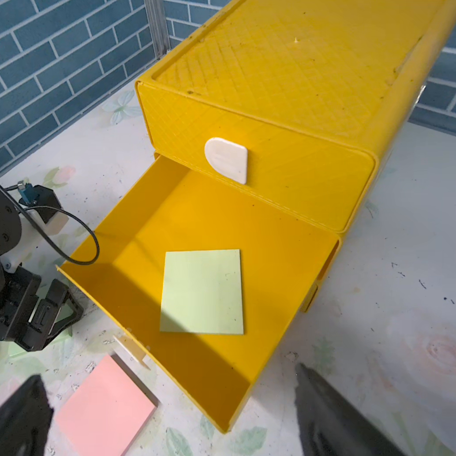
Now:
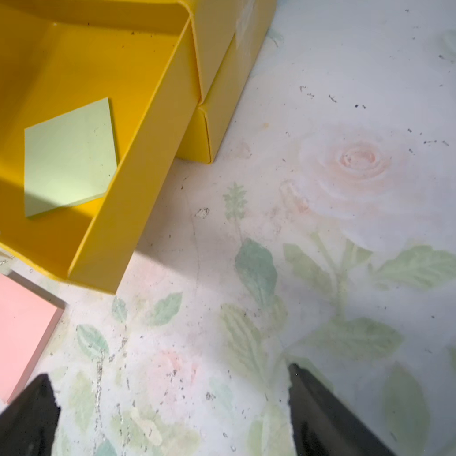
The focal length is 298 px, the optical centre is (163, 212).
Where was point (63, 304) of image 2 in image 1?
[157, 402]
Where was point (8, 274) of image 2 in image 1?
[111, 355]
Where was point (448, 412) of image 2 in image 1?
out of view
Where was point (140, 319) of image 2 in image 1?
[225, 442]
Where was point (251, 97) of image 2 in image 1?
[345, 258]
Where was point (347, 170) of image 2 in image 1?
[433, 360]
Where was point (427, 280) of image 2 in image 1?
out of view
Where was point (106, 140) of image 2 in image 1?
[234, 287]
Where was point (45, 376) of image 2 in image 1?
on the gripper
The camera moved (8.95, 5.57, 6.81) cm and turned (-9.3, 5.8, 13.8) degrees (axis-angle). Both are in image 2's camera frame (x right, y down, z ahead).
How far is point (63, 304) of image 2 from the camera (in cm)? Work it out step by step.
In image 1: (157, 402)
Lens distortion: small, but non-square pixels can throw off triangulation
Estimated depth ≈ 27.1 cm
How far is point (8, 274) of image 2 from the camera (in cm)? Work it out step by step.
In image 1: (111, 355)
Lens distortion: small, but non-square pixels can throw off triangulation
Estimated depth ≈ 29.7 cm
